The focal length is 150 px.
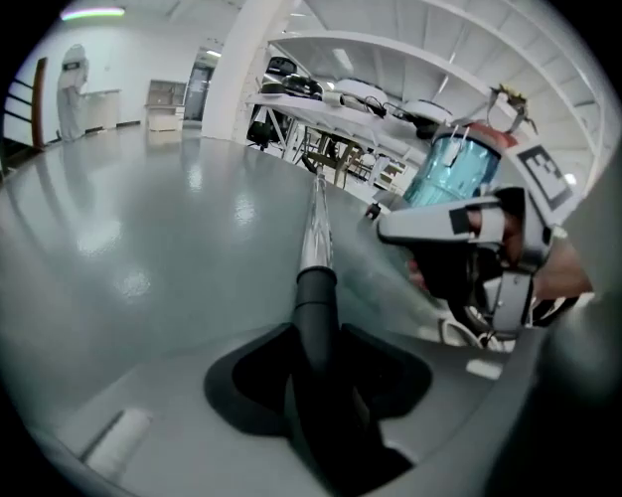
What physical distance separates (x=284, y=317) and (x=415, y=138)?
67.3 centimetres

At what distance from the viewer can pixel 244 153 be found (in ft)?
1.906

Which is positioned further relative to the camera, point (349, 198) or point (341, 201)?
point (349, 198)

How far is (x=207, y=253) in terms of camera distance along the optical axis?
151mm

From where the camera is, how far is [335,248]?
0.847ft

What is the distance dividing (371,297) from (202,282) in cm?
20.7

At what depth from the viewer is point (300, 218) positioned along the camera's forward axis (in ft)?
0.918

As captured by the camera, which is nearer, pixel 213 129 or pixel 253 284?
pixel 253 284

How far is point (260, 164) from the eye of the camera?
49.8 centimetres

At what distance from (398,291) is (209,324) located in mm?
265

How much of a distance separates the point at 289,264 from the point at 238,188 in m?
0.229

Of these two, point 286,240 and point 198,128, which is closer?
point 286,240

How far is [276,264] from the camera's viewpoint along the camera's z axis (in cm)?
17.6

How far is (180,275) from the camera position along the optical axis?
0.121 metres

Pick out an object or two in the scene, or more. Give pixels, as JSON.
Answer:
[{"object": "black collar", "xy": [315, 300]}]

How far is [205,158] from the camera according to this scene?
394 millimetres

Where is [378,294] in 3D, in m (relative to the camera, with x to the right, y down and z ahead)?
(0.099, 0.069, 0.206)

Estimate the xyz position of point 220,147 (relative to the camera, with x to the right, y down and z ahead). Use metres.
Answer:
(-0.430, -0.479, 0.572)
